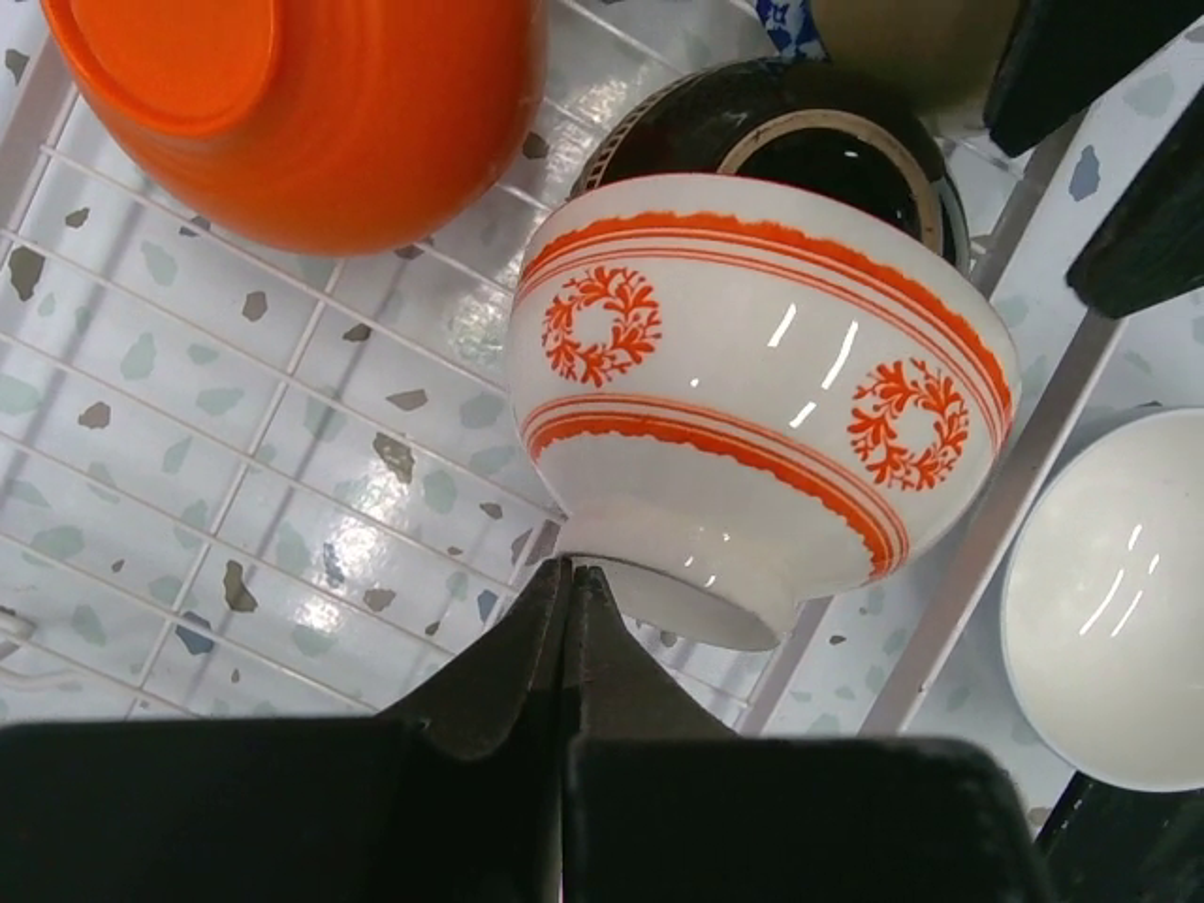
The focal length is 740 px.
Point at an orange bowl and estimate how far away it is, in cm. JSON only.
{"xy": [324, 126], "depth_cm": 15.0}
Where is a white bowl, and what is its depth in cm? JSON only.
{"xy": [762, 390], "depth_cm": 11.3}
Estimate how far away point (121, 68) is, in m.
0.14
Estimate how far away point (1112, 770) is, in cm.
22.3
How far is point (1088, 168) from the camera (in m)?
0.27
